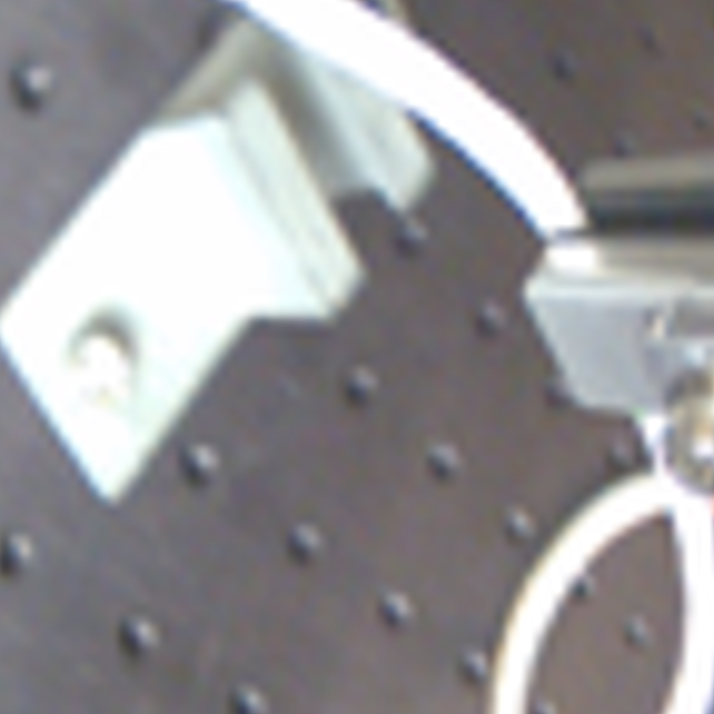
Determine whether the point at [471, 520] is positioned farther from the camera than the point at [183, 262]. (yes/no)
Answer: yes
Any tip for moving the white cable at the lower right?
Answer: Move it gently, don't yank or kink it
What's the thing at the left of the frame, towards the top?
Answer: An angled white bracket with a hole
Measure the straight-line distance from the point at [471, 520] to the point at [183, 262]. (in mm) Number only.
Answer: 76
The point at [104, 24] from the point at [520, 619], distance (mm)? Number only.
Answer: 126
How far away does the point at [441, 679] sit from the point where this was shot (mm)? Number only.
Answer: 210
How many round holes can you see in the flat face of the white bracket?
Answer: One
